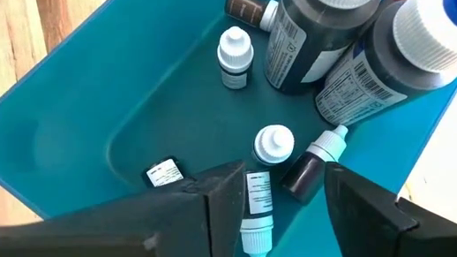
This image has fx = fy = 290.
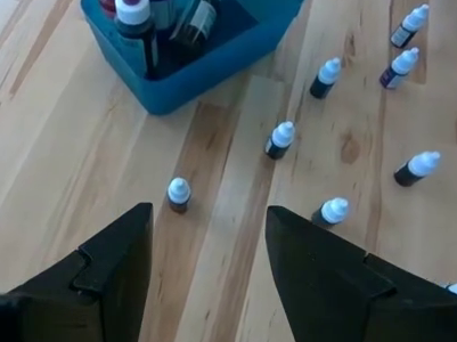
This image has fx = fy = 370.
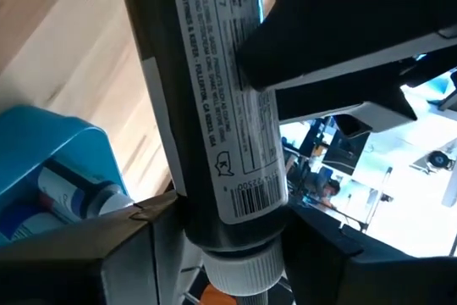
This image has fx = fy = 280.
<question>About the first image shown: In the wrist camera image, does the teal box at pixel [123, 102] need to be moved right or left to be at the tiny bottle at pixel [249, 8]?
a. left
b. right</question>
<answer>b</answer>
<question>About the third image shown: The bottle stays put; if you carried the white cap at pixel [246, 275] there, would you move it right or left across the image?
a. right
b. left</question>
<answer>b</answer>
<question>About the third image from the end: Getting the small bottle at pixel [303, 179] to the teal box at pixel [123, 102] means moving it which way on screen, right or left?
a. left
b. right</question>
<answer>a</answer>
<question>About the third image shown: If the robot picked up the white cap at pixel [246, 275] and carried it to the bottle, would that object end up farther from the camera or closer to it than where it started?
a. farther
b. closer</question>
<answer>a</answer>
